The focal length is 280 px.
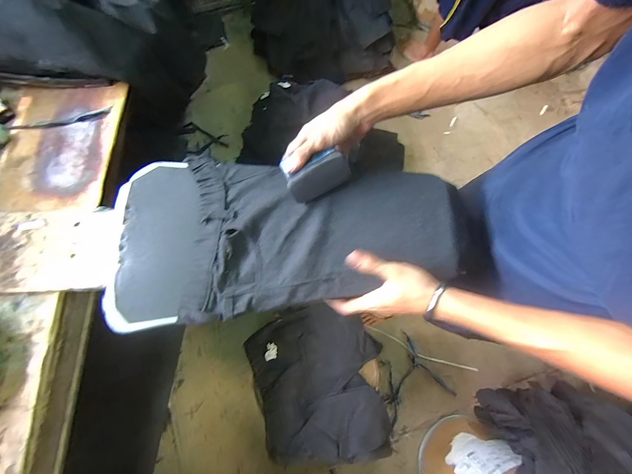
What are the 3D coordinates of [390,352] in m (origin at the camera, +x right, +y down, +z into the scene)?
(0.309, 0.479, 1.158)

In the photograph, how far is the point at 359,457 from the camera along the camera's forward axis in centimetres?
69.0

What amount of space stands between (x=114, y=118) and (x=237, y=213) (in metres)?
0.307

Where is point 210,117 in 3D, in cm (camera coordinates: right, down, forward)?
(-52.4, -59.3, 139.2)

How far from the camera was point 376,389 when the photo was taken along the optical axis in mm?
769

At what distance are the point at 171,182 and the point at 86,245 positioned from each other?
158mm

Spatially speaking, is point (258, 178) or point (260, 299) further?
point (258, 178)

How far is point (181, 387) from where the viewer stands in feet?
3.523

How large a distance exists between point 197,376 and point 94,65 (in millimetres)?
1030

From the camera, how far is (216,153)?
4.577ft

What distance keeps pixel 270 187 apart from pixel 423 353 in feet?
3.440

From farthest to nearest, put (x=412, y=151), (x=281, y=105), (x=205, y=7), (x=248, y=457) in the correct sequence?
(x=205, y=7) → (x=412, y=151) → (x=248, y=457) → (x=281, y=105)

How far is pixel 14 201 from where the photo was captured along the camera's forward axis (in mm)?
451

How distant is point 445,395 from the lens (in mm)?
1104

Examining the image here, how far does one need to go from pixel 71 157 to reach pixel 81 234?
15.2 centimetres

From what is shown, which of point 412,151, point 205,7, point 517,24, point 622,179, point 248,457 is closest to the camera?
point 622,179

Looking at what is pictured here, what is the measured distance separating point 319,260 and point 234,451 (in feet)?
3.424

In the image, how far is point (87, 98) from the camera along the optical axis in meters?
0.508

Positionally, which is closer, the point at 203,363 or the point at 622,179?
the point at 622,179

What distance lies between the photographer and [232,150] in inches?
56.31

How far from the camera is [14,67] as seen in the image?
46.8 cm

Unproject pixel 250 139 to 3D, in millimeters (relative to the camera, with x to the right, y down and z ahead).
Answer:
(-220, -326, 934)

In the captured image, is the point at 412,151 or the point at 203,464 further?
the point at 412,151
